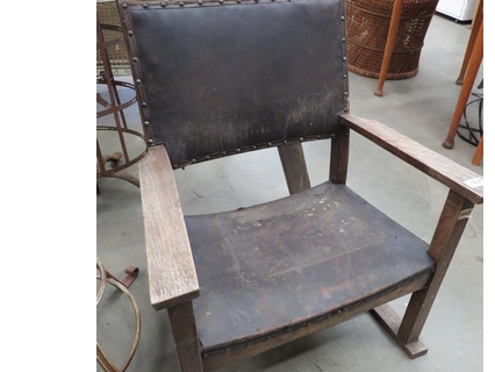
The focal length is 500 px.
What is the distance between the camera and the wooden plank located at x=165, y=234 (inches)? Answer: 37.9
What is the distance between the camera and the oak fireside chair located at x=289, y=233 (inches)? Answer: 49.4
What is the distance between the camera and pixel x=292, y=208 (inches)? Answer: 52.8
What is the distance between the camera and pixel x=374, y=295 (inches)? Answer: 44.6
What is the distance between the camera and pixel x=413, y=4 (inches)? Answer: 102.4
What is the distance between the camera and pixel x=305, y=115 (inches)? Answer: 52.9
